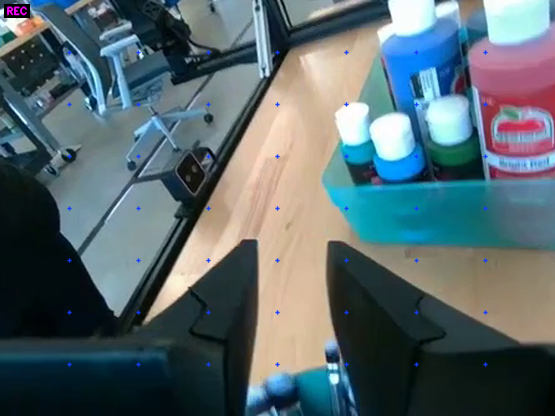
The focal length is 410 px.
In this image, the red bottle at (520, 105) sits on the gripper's right.
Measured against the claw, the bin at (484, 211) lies right.
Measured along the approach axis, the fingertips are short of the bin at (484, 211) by 14cm.
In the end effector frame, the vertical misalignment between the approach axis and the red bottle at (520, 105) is 2cm up.
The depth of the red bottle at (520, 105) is 21cm.
